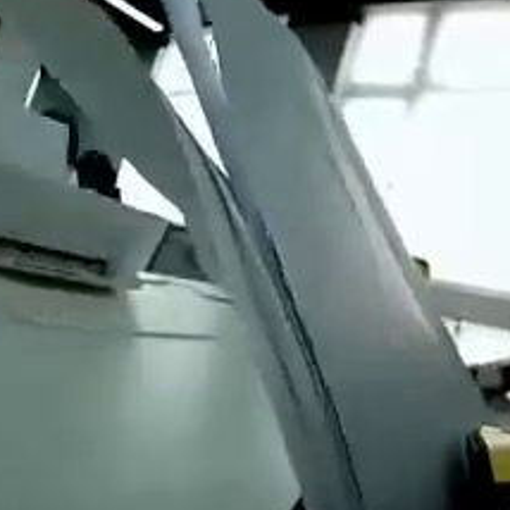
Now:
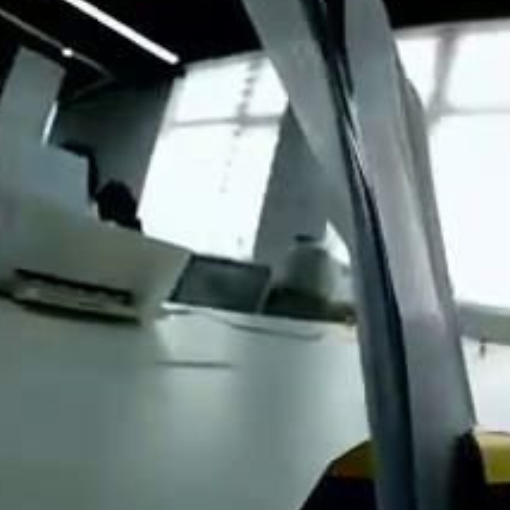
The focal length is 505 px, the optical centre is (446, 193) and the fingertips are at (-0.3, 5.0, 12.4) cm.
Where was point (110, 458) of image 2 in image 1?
[92, 435]
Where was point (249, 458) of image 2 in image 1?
[229, 433]
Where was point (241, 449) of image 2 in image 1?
[222, 423]
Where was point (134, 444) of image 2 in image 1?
[115, 420]
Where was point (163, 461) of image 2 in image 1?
[145, 436]
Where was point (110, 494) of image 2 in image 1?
[88, 469]
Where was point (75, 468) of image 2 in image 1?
[51, 442]
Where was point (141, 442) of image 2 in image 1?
[122, 417]
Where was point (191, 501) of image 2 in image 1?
[178, 480]
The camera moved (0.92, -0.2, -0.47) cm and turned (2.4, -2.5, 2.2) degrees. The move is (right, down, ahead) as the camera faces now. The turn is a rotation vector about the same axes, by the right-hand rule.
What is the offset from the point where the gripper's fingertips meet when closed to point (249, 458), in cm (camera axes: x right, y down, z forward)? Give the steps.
Same point in image 1: (229, 433)
Lens distortion: too large to triangulate
Estimated depth ≈ 28.7 cm
Right of the camera ≈ -13.3 cm
Down from the camera ≈ 17.9 cm
From the fingertips = (right, down, depth) − fingertips = (-13.3, 17.9, 28.7) − (-0.3, 5.0, 12.4) = (-13.0, 12.9, 16.3) cm
Between the fingers? no
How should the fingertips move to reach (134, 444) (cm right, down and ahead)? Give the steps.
Same point in image 1: (115, 420)
Lens distortion: too large to triangulate
Estimated depth ≈ 24.3 cm
Right of the camera ≈ -19.7 cm
Down from the camera ≈ 15.8 cm
From the fingertips = (right, down, depth) − fingertips = (-19.7, 15.8, 24.3) − (-0.3, 5.0, 12.4) = (-19.4, 10.8, 11.9) cm
Between the fingers? no
